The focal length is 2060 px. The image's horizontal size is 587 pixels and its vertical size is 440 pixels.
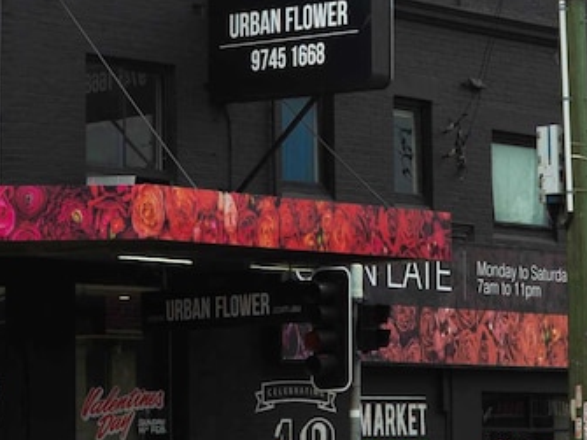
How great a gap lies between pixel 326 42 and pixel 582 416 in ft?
17.3

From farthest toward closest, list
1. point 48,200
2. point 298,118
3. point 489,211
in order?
point 489,211 > point 298,118 > point 48,200

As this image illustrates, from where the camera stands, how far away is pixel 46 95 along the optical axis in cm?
2364

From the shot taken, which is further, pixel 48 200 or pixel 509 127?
pixel 509 127

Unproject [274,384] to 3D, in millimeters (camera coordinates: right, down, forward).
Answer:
(-248, 2108, 26415)

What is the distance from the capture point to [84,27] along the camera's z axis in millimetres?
24138

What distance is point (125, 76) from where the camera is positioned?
81.2 feet

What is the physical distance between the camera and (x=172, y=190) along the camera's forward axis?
21.5 meters

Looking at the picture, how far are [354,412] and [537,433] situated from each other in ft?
25.2

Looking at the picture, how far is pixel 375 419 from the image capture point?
27.8 meters

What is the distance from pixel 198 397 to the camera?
25.6 meters

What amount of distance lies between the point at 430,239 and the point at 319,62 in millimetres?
2521

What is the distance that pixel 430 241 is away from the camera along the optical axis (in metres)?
24.5

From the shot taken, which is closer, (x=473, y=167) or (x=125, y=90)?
(x=125, y=90)

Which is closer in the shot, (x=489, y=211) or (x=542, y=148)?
(x=542, y=148)

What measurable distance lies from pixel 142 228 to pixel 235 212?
4.38 feet

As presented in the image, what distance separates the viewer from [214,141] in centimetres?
2548

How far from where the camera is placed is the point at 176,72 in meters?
25.1

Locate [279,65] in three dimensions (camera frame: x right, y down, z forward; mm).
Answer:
(-167, -1835, 24527)

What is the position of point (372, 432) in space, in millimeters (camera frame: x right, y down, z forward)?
(1054, 2842, 27741)

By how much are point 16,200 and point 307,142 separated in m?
6.50

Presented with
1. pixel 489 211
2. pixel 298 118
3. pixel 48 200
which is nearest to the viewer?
pixel 48 200

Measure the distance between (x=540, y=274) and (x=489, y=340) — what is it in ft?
5.29
